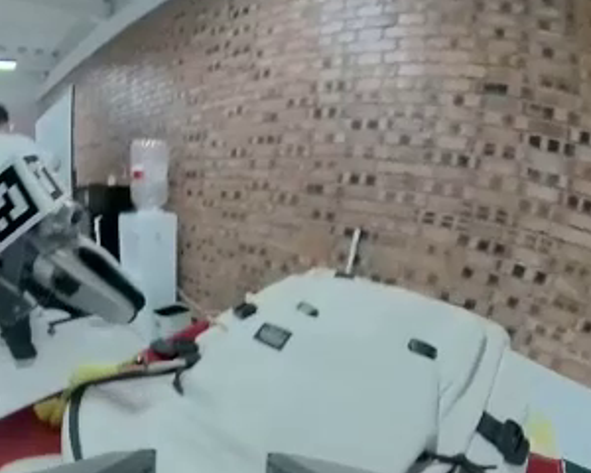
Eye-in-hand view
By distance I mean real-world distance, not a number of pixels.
**Question:** distance from the spot at (x=404, y=424) to the spot at (x=166, y=278)?
**Answer:** Around 195 cm.

**Question:** I need the depth offset of the spot at (x=166, y=278) relative to the spot at (x=383, y=422), please.
**Answer:** Around 167 cm.

**Question:** The spot at (x=188, y=320) is less than 80 cm from camera, true?
**Answer:** No.

